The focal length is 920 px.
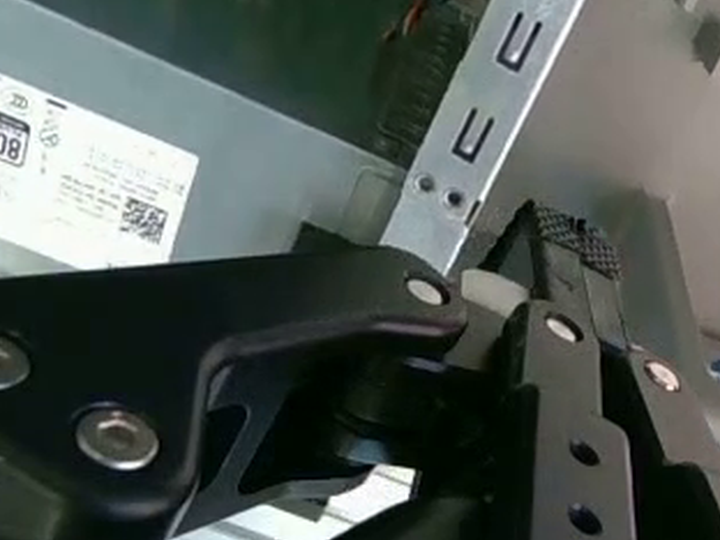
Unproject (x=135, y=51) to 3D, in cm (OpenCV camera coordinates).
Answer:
(-4.8, -4.7, 21.1)

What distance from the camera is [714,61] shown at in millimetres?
316

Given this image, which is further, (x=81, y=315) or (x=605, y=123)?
(x=605, y=123)

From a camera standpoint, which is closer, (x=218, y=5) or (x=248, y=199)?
(x=248, y=199)

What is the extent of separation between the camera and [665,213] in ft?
1.159

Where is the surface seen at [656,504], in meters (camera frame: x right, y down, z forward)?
(0.035, 0.028, 0.103)

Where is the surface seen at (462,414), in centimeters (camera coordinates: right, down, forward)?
(1.3, 1.8, 11.4)

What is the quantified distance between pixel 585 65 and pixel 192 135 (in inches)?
7.21

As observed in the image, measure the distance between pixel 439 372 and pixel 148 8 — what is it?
0.152 meters

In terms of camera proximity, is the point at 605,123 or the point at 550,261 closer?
the point at 550,261

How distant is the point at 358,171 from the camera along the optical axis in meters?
0.215

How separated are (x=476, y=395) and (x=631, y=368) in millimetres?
24

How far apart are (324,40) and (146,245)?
74 mm

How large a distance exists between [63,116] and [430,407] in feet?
0.463

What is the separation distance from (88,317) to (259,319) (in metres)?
0.017

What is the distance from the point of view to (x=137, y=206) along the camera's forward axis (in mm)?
229

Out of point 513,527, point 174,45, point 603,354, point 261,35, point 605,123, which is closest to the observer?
point 513,527

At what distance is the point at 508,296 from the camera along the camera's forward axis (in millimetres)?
136

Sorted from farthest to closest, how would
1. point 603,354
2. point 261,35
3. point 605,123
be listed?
point 605,123
point 261,35
point 603,354

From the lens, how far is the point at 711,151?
350 mm

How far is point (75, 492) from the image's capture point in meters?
0.071

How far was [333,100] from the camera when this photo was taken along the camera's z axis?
0.744 feet

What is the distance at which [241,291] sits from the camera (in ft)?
0.330
